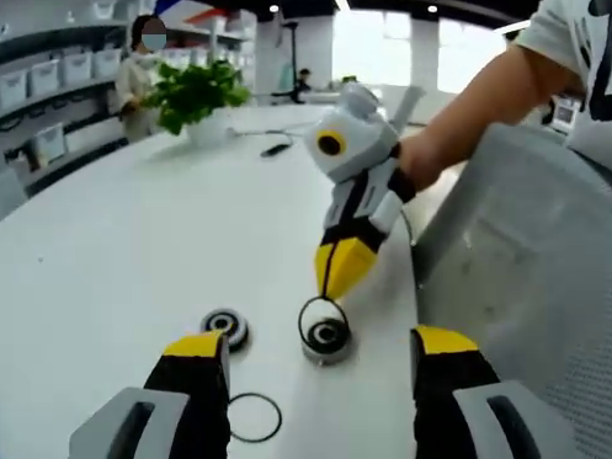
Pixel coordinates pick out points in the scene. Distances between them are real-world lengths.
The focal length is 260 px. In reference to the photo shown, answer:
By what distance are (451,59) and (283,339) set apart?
5410 millimetres

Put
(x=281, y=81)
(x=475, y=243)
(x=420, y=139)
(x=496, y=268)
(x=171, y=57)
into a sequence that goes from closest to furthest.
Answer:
(x=496, y=268), (x=475, y=243), (x=420, y=139), (x=281, y=81), (x=171, y=57)

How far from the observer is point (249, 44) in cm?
361.0

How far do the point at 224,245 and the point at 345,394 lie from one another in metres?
0.24

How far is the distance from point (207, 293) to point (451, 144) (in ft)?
1.06

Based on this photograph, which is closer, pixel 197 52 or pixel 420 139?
pixel 420 139

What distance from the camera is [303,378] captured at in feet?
0.61

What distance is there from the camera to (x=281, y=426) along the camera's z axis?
149 mm

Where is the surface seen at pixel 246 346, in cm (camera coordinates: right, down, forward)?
(-5.2, 10.4, 21.1)

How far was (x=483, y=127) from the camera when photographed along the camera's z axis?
236 mm

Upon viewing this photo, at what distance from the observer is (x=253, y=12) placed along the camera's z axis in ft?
11.49

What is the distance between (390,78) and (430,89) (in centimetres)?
78.6

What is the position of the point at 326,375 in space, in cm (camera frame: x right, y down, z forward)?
(1.6, 11.8, 18.6)

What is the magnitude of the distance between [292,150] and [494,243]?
1.954 ft

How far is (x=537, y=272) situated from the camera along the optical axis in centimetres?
14.8

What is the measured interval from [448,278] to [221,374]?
26.1 cm

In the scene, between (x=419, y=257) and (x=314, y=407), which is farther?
(x=419, y=257)

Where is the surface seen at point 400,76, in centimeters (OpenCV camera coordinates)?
(173.8, -279.5, 399.8)

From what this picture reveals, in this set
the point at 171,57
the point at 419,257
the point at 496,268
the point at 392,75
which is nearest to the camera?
the point at 496,268

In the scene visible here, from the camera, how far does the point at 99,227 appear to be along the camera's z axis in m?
0.39

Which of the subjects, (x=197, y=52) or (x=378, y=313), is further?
(x=197, y=52)

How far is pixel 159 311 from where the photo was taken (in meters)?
0.24

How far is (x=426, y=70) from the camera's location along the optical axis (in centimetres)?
382.3
